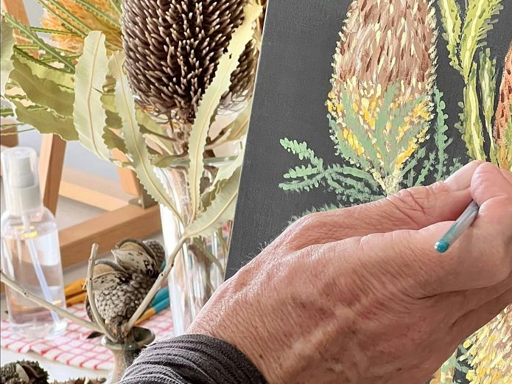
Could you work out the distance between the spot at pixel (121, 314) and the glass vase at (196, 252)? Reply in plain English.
Straight-line distance, the spot at pixel (121, 314) to the glass vase at (196, 252): 0.09 metres.
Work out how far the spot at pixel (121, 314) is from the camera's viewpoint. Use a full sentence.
In this image, the depth of the spot at pixel (121, 314) is roughly 1.45 metres.
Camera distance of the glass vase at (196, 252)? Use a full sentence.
The distance between the lens and the glass vase at (196, 252) is 1.40 metres.
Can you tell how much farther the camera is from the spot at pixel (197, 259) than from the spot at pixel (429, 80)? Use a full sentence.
Behind the spot at pixel (429, 80), at a greater camera distance, sits the spot at pixel (197, 259), by 0.32 metres.
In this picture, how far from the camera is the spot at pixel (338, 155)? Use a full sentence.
The distance from the camera to the spot at pixel (338, 155) is 1.13 metres.
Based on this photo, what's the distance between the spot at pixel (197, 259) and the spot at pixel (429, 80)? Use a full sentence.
Going straight from the spot at pixel (197, 259) to the spot at pixel (429, 80) covers 0.36 metres.
